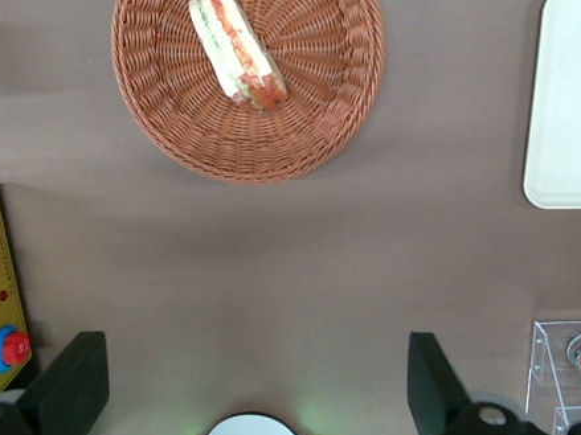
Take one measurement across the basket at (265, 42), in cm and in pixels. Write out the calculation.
Physical size ≈ 28.7 cm
Opposite edges: (113, 42), (383, 42)
Apparent size = 383 - 113 = 270 px
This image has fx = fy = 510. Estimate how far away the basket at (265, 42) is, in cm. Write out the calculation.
Distance from the camera = focal length * physical size / apparent size = 510 * 28.7 / 270 = 54.2 cm
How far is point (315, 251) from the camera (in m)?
0.669
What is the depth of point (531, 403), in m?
0.719
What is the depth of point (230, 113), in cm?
60.9
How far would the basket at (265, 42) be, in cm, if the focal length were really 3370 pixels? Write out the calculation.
Distance from the camera = focal length * physical size / apparent size = 3370 * 28.7 / 270 = 358.2 cm
